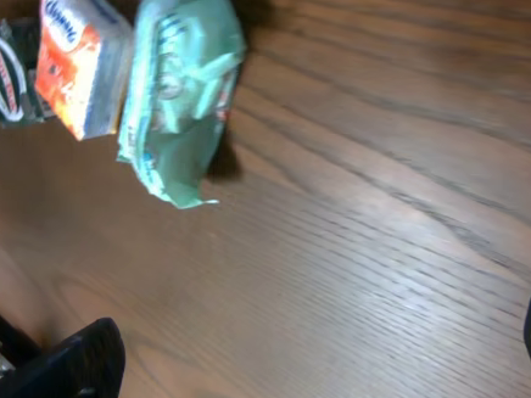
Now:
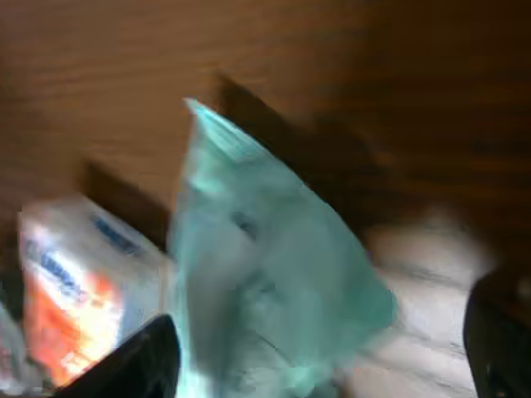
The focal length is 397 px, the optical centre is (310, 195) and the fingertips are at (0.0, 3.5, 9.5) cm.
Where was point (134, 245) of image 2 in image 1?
[117, 21]
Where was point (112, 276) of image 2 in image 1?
[101, 32]
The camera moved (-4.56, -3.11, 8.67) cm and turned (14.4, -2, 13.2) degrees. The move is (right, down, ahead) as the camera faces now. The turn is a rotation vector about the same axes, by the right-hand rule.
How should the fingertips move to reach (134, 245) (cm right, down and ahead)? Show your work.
In image 1: (117, 21)
Lens distortion: small
Corrected for the turn = (117, 21) rotated by (-14.4, 2, -13.2) degrees = (124, 173)
Disparity in y = 173 - 245 = -72 px
Pixels from centre = 173 - 195 = -22 px
Depth = (focal length * move down - pixels from centre * move ahead) / disparity = (397 * (-3.11) - (-22) * 8.67) / (-72) = (-1234.67 - (-190.74)) / (-72) = -1043.93 / (-72) = 14.5 cm
Right of the camera = (x - centre x) * depth / focal length = (134 - 310) * 14.5 / 397 = -6.4 cm
Down from the camera = (y - centre y) * depth / focal length = (245 - 195) * 14.5 / 397 = 1.8 cm
From the fingertips = (right, down, depth) - fingertips = (-6.4, 1.8, 14.5) - (0.0, 3.5, 9.5) = (-6.4, -1.7, 5.0) cm
Between the fingers? no
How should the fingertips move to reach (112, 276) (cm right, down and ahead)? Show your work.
In image 1: (101, 32)
Lens distortion: small
Corrected for the turn = (101, 32) rotated by (-14.4, 2, -13.2) degrees = (110, 186)
Disparity in y = 186 - 276 = -90 px
Pixels from centre = 186 - 195 = -9 px
Depth = (focal length * move down - pixels from centre * move ahead) / disparity = (397 * (-3.11) - (-9) * 8.67) / (-90) = (-1234.67 - (-78.03)) / (-90) = -1156.64 / (-90) = 12.9 cm
Right of the camera = (x - centre x) * depth / focal length = (112 - 310) * 12.9 / 397 = -6.4 cm
Down from the camera = (y - centre y) * depth / focal length = (276 - 195) * 12.9 / 397 = 2.6 cm
From the fingertips = (right, down, depth) - fingertips = (-6.4, 2.6, 12.9) - (0.0, 3.5, 9.5) = (-6.4, -0.9, 3.4) cm
Between the fingers? no
